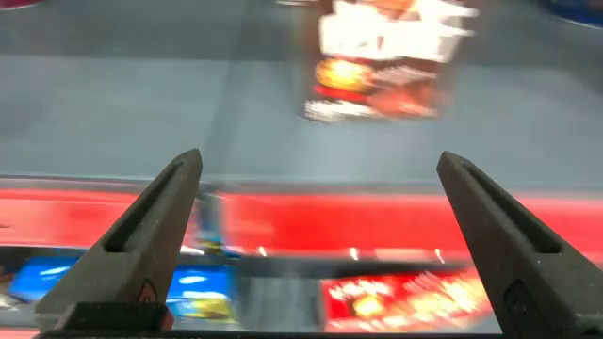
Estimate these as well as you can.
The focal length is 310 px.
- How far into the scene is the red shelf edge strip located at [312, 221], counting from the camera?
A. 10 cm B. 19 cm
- B
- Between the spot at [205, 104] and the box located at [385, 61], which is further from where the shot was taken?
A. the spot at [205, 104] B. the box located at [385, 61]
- A
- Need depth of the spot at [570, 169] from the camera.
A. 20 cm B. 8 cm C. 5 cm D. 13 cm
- A
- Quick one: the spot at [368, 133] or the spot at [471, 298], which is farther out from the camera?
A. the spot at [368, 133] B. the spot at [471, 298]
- B
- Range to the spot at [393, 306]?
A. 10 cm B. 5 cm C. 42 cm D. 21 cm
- C
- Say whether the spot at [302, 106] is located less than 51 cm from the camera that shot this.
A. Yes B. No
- A
